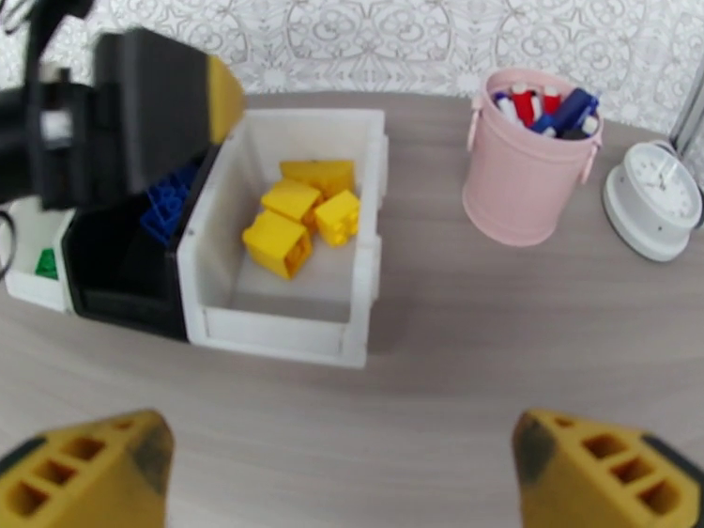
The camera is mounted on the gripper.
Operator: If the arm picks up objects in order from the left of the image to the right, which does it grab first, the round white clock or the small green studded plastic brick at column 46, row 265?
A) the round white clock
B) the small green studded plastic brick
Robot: B
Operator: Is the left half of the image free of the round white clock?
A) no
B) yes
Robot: B
